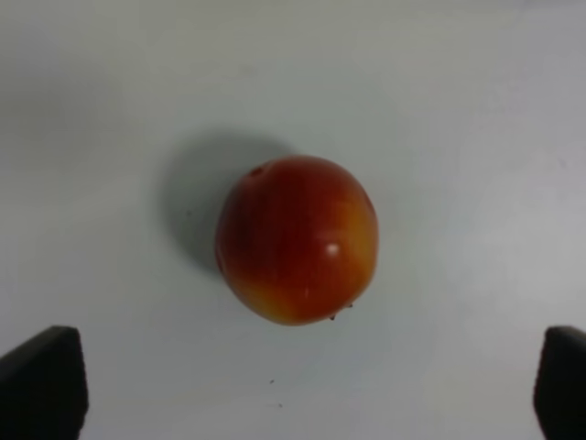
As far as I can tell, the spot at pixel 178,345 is 28.2 centimetres from the camera.
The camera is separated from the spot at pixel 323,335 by 29.4 centimetres.
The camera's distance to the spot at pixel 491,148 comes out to 29.1 centimetres.
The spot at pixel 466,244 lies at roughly 29.7 centimetres from the camera.
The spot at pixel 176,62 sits 26.2 centimetres from the camera.
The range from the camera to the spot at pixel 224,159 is 27.1 centimetres.
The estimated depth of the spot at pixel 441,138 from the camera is 28.6 centimetres.
